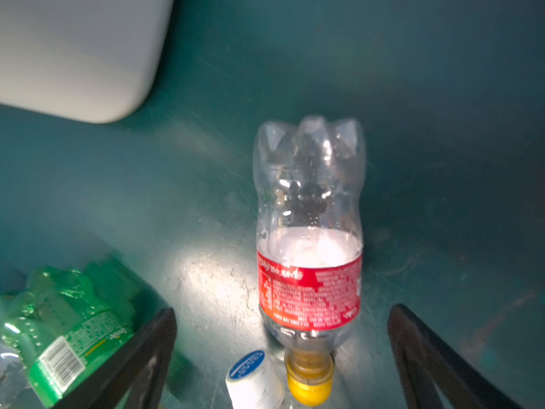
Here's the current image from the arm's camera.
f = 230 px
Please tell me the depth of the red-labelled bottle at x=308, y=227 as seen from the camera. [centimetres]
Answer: Approximately 11.4 centimeters.
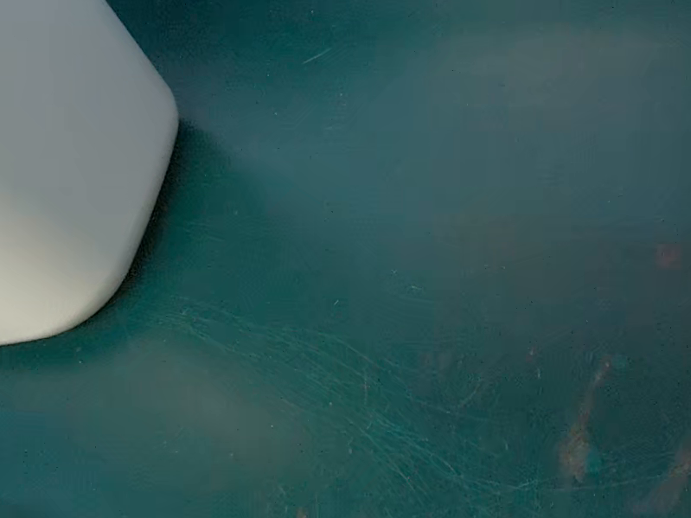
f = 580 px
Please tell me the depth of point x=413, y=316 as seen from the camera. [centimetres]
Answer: Approximately 32.6 centimeters.
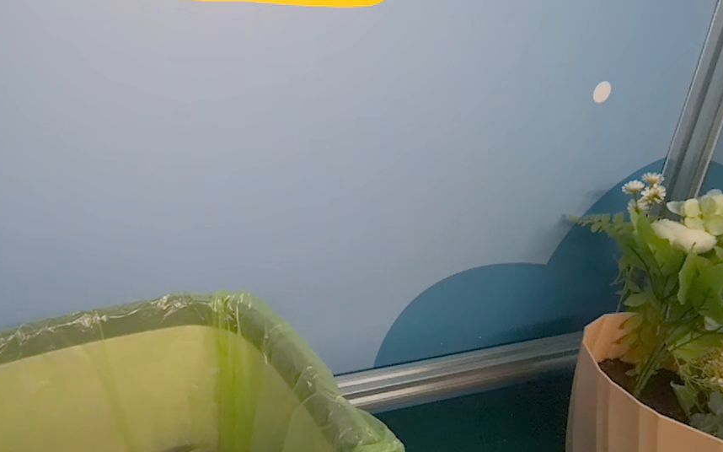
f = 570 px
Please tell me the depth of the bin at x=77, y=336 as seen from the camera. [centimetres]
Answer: Approximately 35.7 centimeters.
